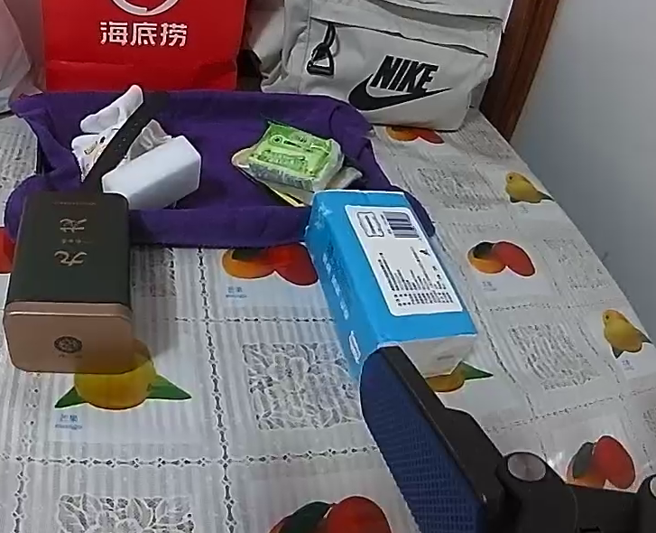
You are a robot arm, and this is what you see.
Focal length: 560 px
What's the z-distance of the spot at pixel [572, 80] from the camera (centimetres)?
About 80 cm
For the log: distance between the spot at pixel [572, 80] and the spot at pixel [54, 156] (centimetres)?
About 76 cm
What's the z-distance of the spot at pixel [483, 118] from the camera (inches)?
About 33 in
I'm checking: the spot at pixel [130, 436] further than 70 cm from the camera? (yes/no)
No
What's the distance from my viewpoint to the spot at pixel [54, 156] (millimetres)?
About 459 mm
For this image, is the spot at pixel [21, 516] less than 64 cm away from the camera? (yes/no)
Yes
